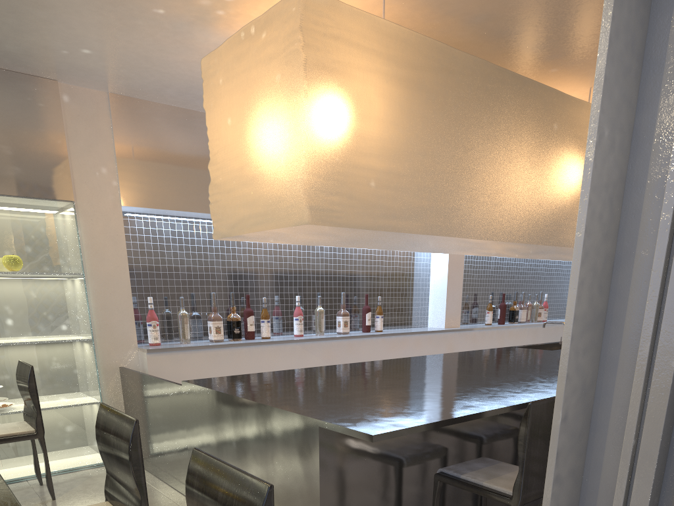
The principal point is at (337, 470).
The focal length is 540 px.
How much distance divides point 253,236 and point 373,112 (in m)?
0.49

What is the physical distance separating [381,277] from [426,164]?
150cm

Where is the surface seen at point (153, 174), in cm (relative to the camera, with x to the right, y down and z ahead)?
(-64, -103, 188)

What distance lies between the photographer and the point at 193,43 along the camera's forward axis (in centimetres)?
141

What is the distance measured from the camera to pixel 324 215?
1.18 m

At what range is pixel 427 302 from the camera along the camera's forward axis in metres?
3.06

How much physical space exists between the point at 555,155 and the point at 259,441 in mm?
1270

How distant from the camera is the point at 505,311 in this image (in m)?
3.31

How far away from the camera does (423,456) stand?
1.30 m

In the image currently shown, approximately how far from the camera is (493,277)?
3.36 m

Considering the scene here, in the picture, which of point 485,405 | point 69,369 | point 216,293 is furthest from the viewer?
point 216,293

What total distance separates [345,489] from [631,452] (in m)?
0.68

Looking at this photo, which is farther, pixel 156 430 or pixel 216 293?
pixel 216 293

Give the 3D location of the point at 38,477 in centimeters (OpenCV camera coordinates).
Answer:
(-99, 2, 180)

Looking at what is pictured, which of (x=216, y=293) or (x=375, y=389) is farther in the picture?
(x=216, y=293)

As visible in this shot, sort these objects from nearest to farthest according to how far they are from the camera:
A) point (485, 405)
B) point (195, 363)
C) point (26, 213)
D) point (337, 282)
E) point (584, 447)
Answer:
point (584, 447) → point (485, 405) → point (26, 213) → point (195, 363) → point (337, 282)

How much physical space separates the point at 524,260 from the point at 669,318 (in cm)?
339

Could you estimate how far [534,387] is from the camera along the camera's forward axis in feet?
4.69

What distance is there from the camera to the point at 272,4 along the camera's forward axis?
1.22 m

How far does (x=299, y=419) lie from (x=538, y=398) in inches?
22.8

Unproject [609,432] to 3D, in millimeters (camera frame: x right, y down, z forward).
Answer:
(317, -45, 631)

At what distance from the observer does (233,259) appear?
228 cm

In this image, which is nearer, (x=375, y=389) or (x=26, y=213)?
(x=375, y=389)
